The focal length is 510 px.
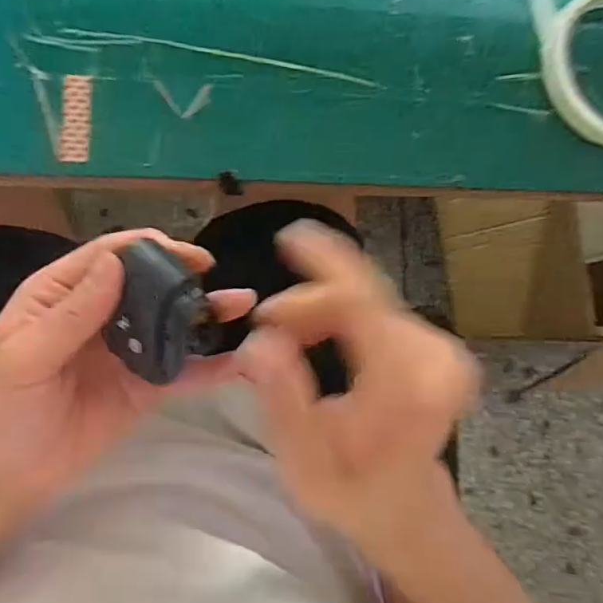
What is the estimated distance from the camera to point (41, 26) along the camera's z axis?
23.8 cm

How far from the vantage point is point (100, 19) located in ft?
0.814

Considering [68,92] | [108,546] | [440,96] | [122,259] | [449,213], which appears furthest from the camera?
[449,213]

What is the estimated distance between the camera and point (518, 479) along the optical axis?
44.14 inches

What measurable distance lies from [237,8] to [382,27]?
3.14 inches

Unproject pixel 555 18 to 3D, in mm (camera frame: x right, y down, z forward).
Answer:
(138, -158, 305)

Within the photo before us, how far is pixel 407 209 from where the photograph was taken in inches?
42.33

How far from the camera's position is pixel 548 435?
1.136m

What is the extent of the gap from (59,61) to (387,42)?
17.3cm

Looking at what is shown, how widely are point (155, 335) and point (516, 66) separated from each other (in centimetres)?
25.1

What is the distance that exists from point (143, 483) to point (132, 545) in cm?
3.2

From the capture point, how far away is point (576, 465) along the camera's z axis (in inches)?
45.83

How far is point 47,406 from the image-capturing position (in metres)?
0.205

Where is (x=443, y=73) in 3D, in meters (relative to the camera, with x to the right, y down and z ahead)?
(0.075, -0.126, 0.293)

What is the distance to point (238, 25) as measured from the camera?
267 millimetres

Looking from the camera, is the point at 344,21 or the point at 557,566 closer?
the point at 344,21

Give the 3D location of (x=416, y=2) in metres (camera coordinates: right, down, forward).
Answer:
(0.061, -0.165, 0.290)

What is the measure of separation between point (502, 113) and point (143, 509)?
0.982ft

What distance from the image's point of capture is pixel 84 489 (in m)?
0.268

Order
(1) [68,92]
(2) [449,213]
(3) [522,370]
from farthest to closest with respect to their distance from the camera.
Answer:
(3) [522,370] > (2) [449,213] > (1) [68,92]

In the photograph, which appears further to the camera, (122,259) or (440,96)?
(440,96)

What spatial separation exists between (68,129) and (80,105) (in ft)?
0.044
